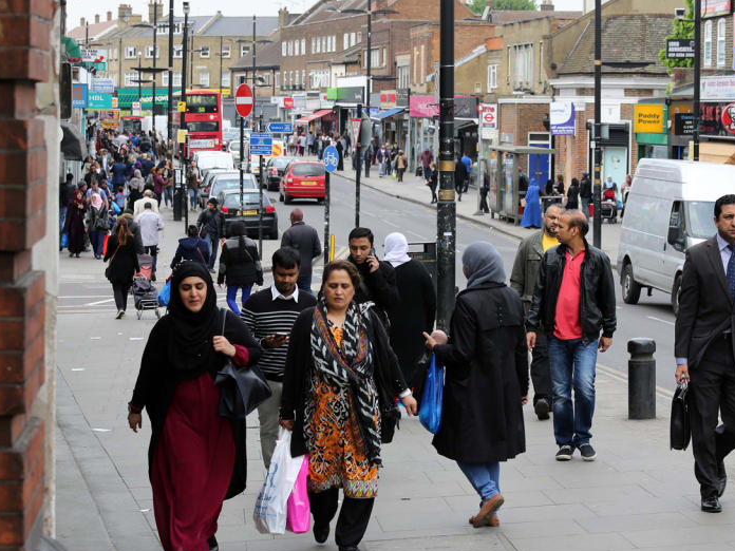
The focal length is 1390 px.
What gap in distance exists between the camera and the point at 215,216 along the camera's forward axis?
2782cm

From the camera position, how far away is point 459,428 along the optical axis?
26.5 feet

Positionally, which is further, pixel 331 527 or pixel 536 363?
pixel 536 363

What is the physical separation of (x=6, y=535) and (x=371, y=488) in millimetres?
3311

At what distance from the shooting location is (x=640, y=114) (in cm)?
4273

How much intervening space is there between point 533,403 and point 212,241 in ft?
53.6

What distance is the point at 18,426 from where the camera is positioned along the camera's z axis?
4.43 m

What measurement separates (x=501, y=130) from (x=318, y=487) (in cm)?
4991

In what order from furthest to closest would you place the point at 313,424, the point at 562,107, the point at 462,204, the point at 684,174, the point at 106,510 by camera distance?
the point at 462,204
the point at 562,107
the point at 684,174
the point at 106,510
the point at 313,424

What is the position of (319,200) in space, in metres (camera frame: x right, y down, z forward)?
(-1.97, -3.10, 57.23)

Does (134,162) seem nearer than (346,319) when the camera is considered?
No

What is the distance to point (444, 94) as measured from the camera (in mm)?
14130

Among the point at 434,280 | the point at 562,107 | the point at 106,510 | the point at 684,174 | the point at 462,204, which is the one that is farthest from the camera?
the point at 462,204

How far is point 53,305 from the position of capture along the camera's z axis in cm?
539

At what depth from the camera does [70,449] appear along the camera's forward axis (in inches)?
430

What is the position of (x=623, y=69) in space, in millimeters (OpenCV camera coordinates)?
(10588, -8538, 57279)

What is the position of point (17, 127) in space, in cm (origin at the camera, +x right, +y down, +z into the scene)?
(-106, -45, 426)

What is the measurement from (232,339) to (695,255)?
9.59ft

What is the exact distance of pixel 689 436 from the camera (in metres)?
8.56

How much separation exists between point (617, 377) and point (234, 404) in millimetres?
9275

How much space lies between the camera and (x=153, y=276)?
77.9ft

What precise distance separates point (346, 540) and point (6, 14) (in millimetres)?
4140
